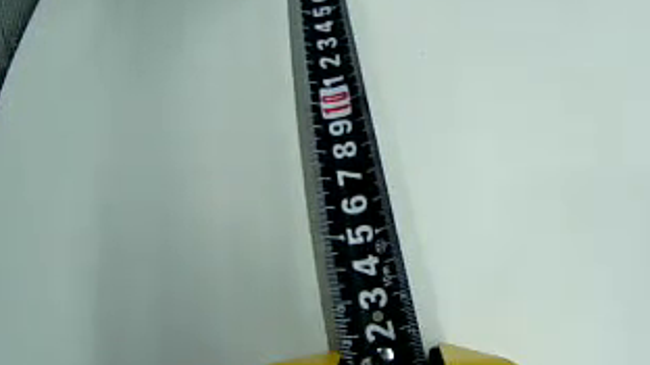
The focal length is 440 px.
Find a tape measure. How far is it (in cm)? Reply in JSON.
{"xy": [367, 290], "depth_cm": 12.7}
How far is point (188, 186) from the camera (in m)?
0.155
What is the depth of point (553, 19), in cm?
18.8
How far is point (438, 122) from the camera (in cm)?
16.3
